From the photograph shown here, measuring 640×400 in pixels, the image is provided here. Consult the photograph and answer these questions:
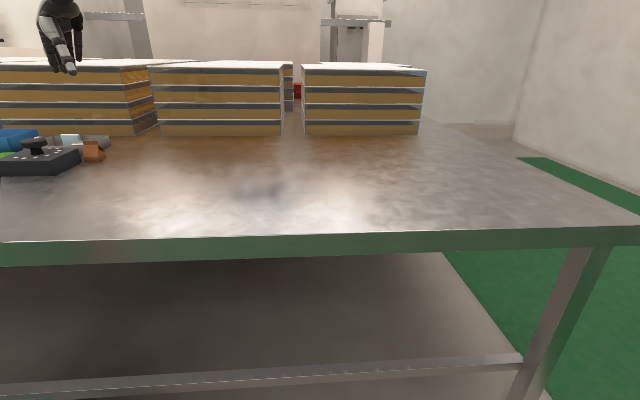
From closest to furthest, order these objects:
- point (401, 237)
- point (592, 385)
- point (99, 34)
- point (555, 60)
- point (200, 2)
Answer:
1. point (401, 237)
2. point (592, 385)
3. point (200, 2)
4. point (99, 34)
5. point (555, 60)

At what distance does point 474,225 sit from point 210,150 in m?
0.976

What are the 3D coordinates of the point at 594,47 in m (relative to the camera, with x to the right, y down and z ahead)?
(3.086, -1.714, 3.509)

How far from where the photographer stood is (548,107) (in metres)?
4.157

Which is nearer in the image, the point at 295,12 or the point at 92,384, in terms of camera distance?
the point at 92,384

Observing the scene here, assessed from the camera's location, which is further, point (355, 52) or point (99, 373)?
point (355, 52)

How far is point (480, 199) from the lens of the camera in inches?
33.55

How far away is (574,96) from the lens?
3.770 m

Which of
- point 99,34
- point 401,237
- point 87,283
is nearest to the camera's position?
point 401,237

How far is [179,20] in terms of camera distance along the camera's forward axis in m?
2.690

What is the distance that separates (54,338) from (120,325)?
26.1 centimetres

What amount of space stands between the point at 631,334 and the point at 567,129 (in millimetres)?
3267

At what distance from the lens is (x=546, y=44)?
4.170 metres

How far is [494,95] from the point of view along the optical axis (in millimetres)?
4632

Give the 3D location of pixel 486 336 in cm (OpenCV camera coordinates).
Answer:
(77.2, 63.3, 144.6)

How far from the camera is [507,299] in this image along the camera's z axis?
1.663 meters

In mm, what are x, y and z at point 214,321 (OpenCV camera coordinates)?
(-507, 584, 1500)

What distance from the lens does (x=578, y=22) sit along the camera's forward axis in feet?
12.135

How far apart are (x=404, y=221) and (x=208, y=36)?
278.2 cm

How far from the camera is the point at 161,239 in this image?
2.136 ft

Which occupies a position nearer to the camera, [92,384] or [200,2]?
[92,384]

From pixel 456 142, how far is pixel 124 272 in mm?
1930

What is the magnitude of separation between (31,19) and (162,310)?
9.072 feet
